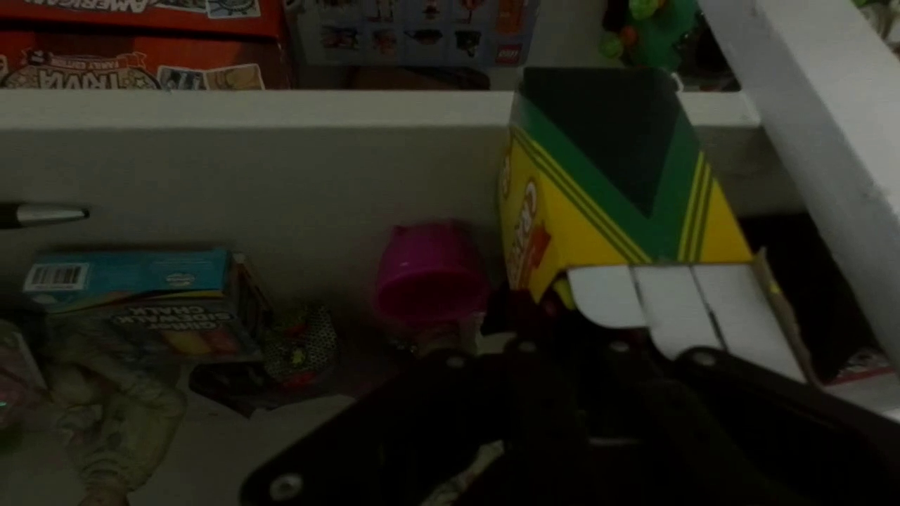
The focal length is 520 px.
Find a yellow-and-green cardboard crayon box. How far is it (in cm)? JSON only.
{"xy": [614, 199], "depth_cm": 15.8}
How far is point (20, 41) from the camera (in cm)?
36.2
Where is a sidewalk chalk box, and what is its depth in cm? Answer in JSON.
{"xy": [170, 306], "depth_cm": 24.3}
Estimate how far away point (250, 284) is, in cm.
27.4
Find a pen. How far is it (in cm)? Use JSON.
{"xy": [20, 215], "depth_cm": 21.1}
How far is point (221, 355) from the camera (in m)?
0.301
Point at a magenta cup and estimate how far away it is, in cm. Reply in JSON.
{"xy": [432, 287], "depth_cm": 27.2}
